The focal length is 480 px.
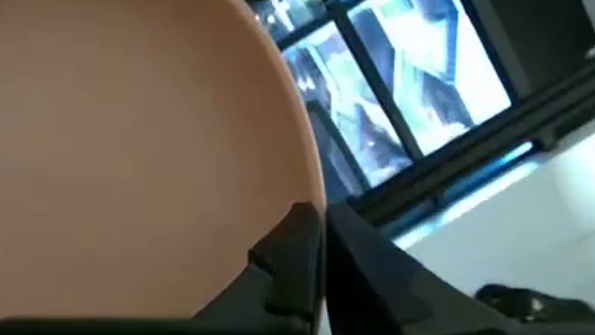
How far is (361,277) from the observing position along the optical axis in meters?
0.071

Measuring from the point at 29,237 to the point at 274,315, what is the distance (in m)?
0.126

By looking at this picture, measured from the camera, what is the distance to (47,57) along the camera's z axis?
0.492 ft

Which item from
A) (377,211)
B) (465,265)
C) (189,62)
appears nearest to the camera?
(189,62)

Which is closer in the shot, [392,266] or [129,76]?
[392,266]

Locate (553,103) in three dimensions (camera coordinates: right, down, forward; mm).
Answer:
(285, -73, 544)

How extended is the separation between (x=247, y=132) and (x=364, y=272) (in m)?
0.077

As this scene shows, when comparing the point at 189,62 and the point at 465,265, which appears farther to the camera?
the point at 465,265

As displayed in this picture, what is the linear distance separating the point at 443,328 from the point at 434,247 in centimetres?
270.9

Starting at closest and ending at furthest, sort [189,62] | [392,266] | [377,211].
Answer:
[392,266] → [189,62] → [377,211]

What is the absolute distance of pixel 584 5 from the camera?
2.765 meters

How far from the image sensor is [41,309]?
151mm

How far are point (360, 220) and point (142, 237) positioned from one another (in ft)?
0.275

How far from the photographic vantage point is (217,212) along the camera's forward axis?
0.146 metres

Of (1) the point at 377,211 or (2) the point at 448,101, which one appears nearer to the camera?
(1) the point at 377,211

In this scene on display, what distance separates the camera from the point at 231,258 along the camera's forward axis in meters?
0.144

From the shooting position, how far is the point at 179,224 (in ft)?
0.486

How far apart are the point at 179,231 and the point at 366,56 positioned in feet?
8.647

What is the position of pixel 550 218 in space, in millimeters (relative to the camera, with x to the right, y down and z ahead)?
(1356, 272, 2655)

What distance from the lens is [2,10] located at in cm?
14.4

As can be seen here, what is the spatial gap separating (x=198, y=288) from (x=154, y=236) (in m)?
0.022

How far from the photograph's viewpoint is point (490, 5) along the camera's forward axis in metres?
2.694

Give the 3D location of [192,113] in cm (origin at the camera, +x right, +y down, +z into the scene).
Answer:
(-3.3, -1.7, 14.7)
